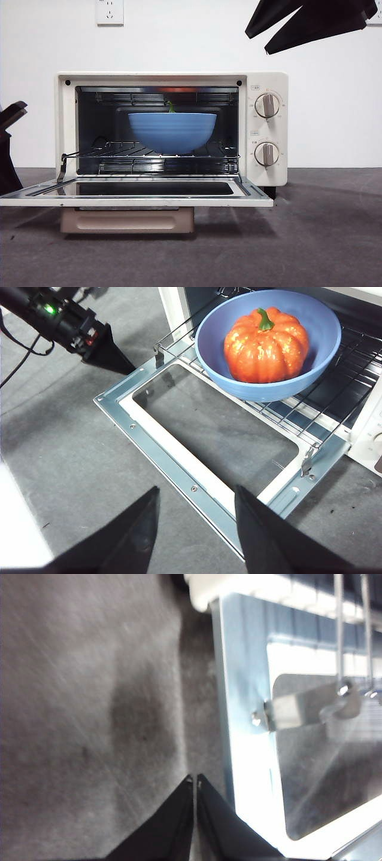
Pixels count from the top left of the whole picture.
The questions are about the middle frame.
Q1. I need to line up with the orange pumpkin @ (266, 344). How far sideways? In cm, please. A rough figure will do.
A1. right: 6 centimeters

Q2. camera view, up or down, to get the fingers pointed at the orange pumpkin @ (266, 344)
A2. up

